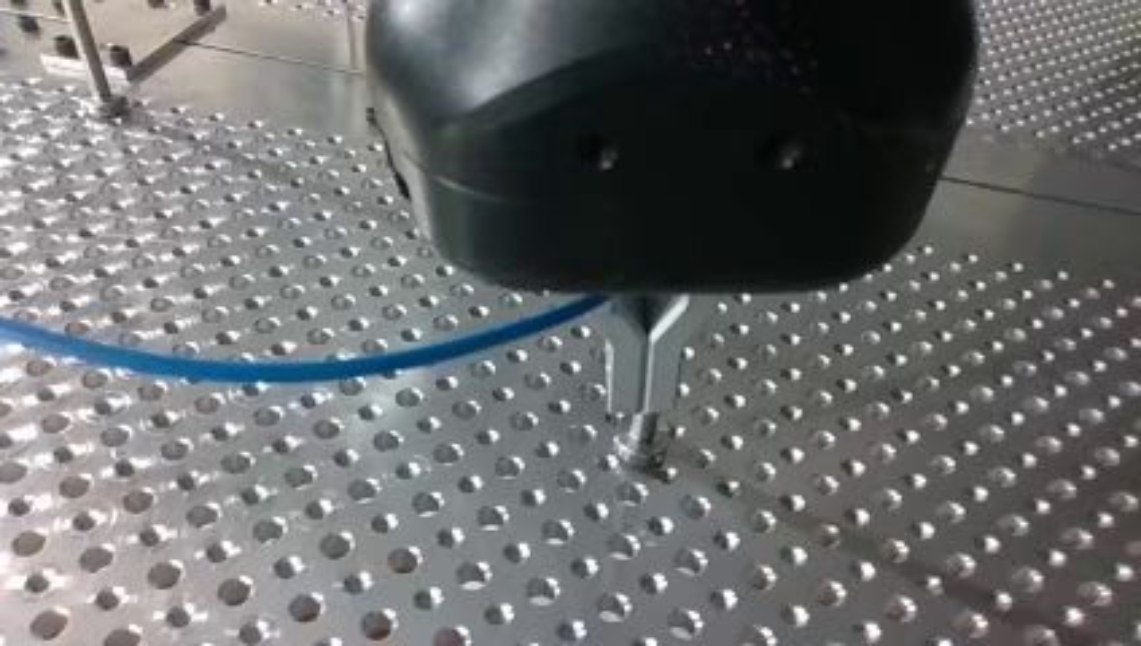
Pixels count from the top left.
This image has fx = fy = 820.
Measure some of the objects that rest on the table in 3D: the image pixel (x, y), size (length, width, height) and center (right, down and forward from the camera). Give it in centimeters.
- metal post: [641, 445], [1.5, 0.9, 1.6], [2.3, 3.8, 26.0] cm

